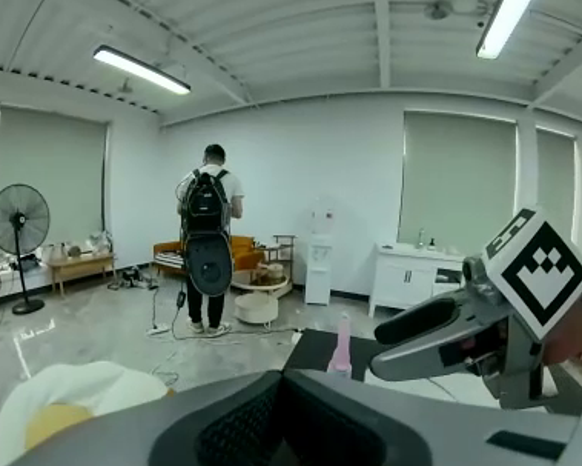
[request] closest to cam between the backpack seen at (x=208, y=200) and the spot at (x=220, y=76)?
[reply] The backpack seen at (x=208, y=200).
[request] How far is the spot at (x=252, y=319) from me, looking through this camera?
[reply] Around 2.124 metres.
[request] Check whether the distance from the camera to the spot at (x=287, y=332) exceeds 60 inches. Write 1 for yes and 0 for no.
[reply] 1
